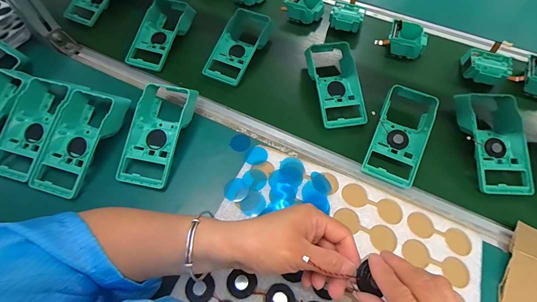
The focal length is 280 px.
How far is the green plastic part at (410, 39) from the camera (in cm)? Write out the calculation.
Opposite edges: (388, 35), (427, 45)
Physical size ≈ 8.4 cm
Apparent size = √((427 − 388)² + (45 − 35)²) = 40 px
Depth = focal length × physical size / apparent size = 280 × 8.4 / 40 = 58.8 cm
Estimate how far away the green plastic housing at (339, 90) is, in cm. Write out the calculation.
Opposite edges: (325, 43), (346, 127)
Physical size ≈ 16.3 cm
Apparent size = √((346 − 325)² + (127 − 43)²) = 87 px
Depth = focal length × physical size / apparent size = 280 × 16.3 / 87 = 52.5 cm
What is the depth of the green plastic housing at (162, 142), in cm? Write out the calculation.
Opposite edges: (172, 86), (143, 186)
Physical size ≈ 17.4 cm
Apparent size = √((172 − 143)² + (186 − 86)²) = 104 px
Depth = focal length × physical size / apparent size = 280 × 17.4 / 104 = 46.8 cm
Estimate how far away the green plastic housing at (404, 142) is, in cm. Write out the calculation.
Opposite edges: (416, 90), (384, 181)
Physical size ≈ 16.2 cm
Apparent size = √((416 − 384)² + (181 − 90)²) = 96 px
Depth = focal length × physical size / apparent size = 280 × 16.2 / 96 = 47.2 cm
